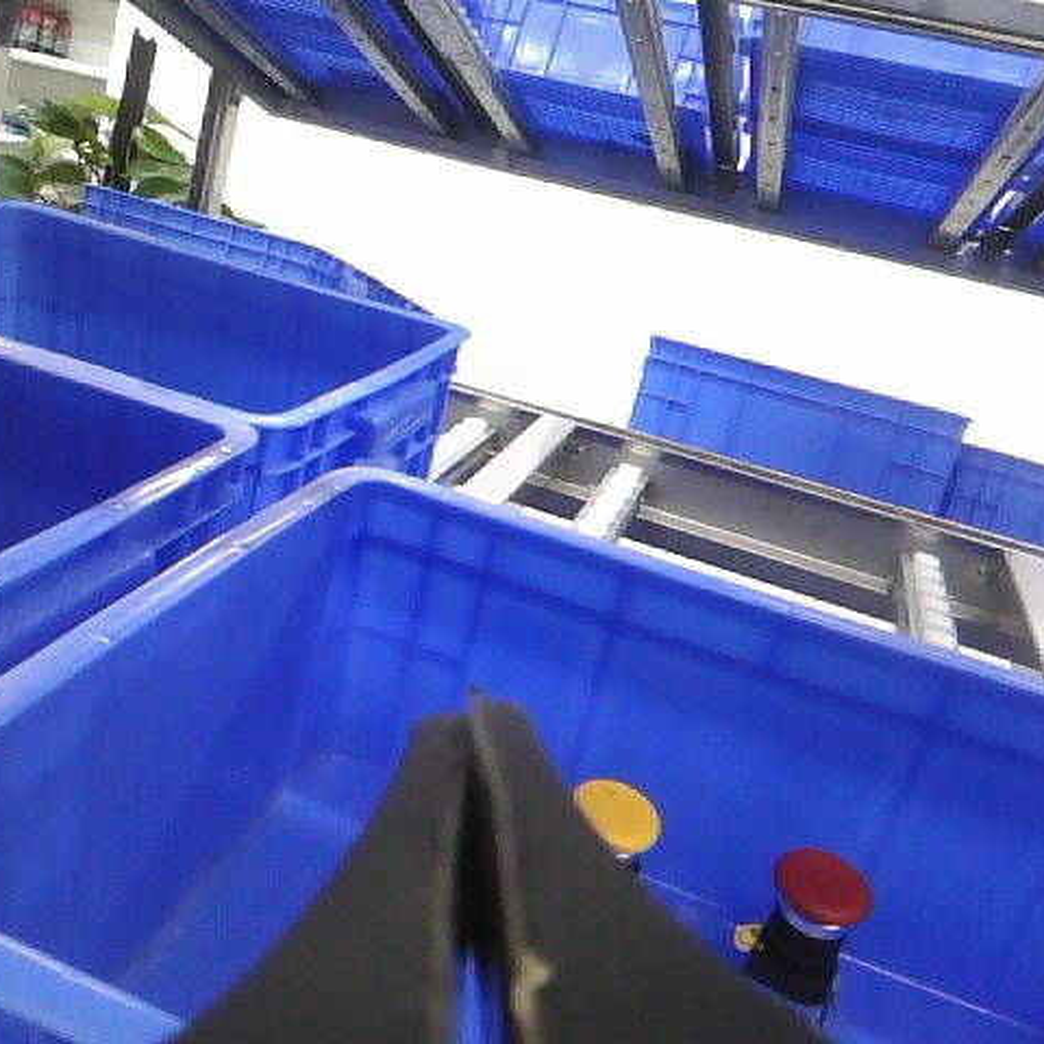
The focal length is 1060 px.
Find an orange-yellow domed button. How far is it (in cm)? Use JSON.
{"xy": [614, 805], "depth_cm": 42.9}
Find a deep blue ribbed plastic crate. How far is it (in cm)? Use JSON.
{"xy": [855, 440], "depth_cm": 121.1}
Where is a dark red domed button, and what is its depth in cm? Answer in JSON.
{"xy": [827, 890], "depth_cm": 40.9}
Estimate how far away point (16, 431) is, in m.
0.539
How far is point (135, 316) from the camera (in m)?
0.862
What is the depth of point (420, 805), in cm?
9.2
